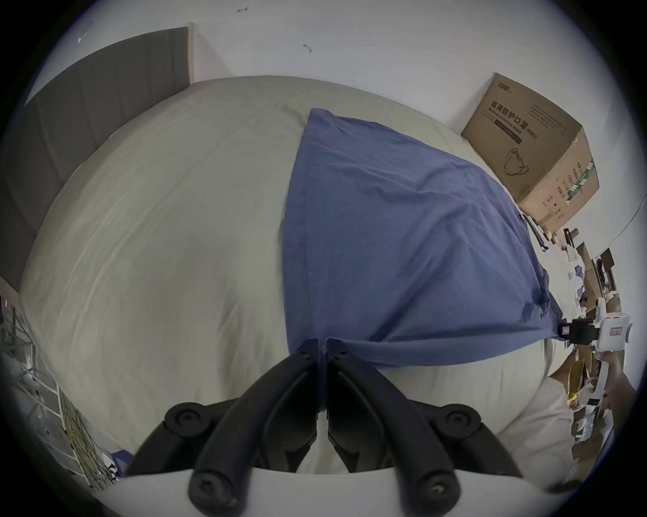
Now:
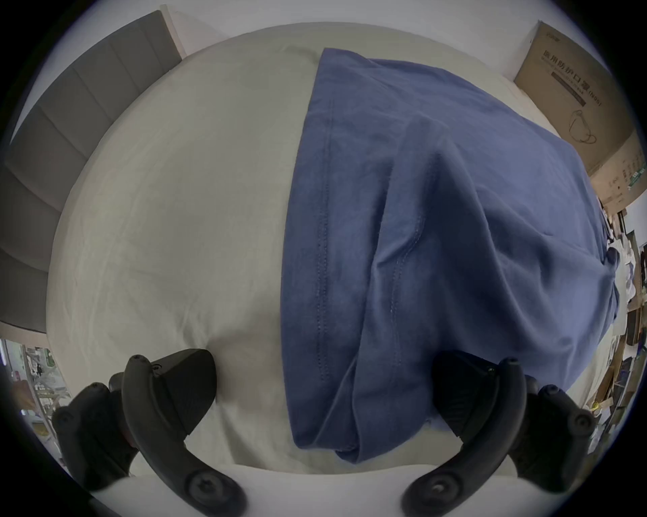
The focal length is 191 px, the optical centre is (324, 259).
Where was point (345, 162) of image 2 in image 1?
[310, 179]
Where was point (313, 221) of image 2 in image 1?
[296, 197]
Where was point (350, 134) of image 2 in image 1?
[314, 168]
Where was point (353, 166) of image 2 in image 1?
[314, 181]
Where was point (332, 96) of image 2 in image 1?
[308, 149]
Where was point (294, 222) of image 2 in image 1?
[288, 197]
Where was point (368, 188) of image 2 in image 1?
[319, 189]
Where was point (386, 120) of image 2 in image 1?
[332, 163]
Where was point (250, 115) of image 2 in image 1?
[264, 151]
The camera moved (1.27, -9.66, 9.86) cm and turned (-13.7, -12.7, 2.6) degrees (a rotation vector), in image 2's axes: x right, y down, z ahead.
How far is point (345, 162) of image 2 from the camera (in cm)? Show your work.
Same point in image 1: (310, 179)
Lens distortion: too large to triangulate
Estimated depth ≈ 9.1 cm
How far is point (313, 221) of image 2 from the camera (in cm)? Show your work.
Same point in image 1: (296, 197)
Lens distortion: small
Corrected for the turn = (296, 197) rotated by (13.7, 12.7, -2.6) degrees = (334, 143)
Parallax in y = 143 - 221 = -78 px
Pixels from centre = 143 - 259 = -116 px
Depth = (focal length · move down - pixels from centre · move ahead) / parallax = (191 · (-9.66) - (-116) · 9.86) / (-78) = (-1845.06 - (-1143.76)) / (-78) = -701.3 / (-78) = 9.0 cm
